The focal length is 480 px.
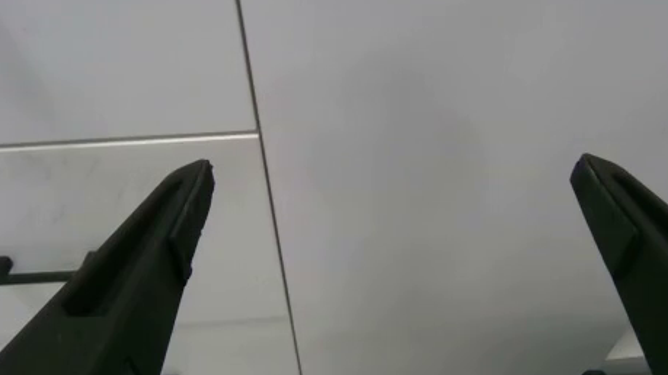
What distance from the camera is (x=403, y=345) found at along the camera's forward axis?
48.9cm

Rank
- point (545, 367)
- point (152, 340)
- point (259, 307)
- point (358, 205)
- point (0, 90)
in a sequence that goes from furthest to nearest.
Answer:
point (545, 367) → point (259, 307) → point (358, 205) → point (0, 90) → point (152, 340)

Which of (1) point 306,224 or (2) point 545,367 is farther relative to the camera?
(2) point 545,367

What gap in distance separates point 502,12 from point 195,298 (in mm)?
330

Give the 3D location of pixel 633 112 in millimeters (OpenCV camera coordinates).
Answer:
(209, -52, 321)

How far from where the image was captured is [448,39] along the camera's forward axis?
281mm

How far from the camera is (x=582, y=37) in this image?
28.3 centimetres

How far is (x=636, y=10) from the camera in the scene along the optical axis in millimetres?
274

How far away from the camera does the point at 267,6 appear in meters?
0.265

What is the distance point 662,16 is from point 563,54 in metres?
0.060

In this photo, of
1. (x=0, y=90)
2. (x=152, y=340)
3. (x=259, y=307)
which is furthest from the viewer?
(x=259, y=307)

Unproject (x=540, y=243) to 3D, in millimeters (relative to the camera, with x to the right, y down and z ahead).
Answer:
(179, 49, 401)

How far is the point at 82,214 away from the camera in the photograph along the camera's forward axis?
356mm

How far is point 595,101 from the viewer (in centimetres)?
31.3

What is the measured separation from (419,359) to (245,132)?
1.087 ft

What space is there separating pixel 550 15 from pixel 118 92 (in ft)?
0.853

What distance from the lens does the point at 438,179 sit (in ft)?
1.142

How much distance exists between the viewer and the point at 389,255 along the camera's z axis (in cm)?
39.8

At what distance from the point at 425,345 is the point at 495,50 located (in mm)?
325

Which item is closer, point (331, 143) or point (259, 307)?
point (331, 143)

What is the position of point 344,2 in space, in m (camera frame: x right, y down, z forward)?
(0.006, -0.101, 0.264)

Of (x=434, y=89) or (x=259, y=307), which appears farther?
(x=259, y=307)

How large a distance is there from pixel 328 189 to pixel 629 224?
25.9 cm
